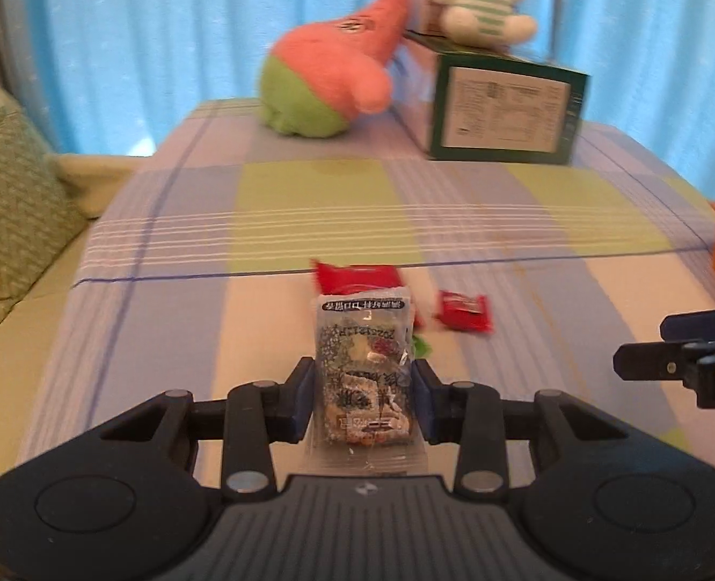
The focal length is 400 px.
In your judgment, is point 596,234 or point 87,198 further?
point 87,198

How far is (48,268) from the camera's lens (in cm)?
73.8

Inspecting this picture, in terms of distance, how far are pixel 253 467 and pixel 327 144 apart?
1.409 ft

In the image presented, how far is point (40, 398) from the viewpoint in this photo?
0.192 meters

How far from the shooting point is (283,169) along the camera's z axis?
39.7 cm

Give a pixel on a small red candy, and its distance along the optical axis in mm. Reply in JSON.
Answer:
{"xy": [463, 310], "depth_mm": 246}

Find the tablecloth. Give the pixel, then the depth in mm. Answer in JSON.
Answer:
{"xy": [564, 305], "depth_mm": 274}

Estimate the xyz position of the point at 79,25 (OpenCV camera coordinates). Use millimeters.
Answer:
(-736, -677, 683)

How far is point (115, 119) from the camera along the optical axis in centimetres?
88.9

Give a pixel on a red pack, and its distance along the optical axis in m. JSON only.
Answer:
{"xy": [356, 277], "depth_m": 0.248}

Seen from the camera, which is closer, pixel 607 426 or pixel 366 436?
pixel 607 426

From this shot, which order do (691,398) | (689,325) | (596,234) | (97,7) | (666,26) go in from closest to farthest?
(689,325) → (691,398) → (596,234) → (666,26) → (97,7)

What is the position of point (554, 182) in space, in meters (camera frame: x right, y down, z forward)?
(0.229, -0.124, 0.416)

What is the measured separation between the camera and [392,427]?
0.137 meters

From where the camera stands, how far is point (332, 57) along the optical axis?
0.399m

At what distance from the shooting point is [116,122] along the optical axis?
2.933 ft

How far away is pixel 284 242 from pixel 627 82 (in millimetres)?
786

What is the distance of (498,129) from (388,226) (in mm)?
204

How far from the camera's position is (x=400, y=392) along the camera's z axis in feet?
0.468

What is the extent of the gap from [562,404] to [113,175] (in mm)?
1021
